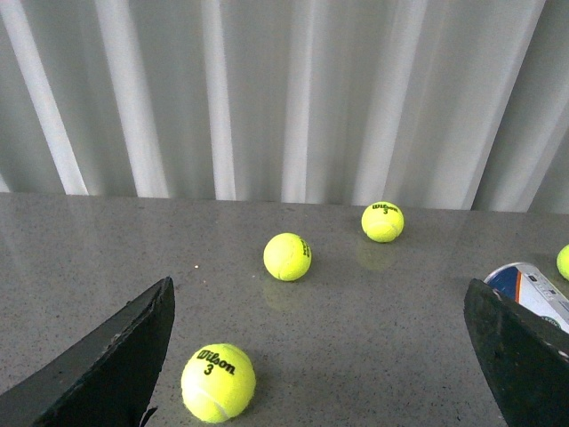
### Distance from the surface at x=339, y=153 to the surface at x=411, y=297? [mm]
298 mm

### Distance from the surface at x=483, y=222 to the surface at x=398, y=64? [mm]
348 mm

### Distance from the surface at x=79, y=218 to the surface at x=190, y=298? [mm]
296 mm

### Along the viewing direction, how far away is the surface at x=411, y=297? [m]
0.493 m

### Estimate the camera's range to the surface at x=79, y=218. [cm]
61.4 cm

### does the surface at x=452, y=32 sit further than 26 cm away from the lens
yes

